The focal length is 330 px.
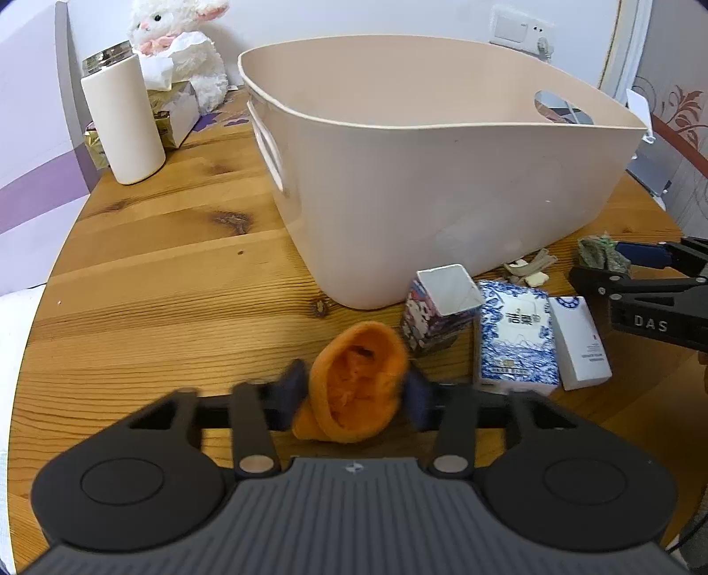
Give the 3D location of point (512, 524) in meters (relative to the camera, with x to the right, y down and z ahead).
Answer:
(0.026, 0.040, 0.039)

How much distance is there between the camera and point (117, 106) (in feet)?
0.709

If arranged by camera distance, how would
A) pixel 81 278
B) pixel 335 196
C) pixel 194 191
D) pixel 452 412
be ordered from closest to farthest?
1. pixel 452 412
2. pixel 335 196
3. pixel 81 278
4. pixel 194 191

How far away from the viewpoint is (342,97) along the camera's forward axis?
26.1 cm

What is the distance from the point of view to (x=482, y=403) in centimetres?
8.7

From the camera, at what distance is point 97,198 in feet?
0.897

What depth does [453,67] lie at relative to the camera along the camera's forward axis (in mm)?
274

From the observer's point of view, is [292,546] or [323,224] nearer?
[292,546]

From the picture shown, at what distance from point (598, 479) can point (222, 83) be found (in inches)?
21.83

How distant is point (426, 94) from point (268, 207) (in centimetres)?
19.7

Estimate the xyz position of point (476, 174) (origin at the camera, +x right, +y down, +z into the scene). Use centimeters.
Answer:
(4.9, -4.4, 11.9)

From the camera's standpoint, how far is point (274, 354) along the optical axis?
172 mm

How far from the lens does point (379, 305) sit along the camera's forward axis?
7.15 inches

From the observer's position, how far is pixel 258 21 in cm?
39.3

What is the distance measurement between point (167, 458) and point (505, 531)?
66 mm

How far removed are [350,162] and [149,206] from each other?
245mm

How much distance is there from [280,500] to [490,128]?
0.406 ft

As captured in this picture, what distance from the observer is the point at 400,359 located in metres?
0.134

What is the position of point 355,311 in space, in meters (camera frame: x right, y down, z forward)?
(0.001, 0.014, 0.190)

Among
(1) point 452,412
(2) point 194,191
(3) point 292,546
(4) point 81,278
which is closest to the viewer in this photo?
(3) point 292,546

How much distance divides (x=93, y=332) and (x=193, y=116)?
1.042 feet

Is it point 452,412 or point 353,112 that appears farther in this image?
point 353,112
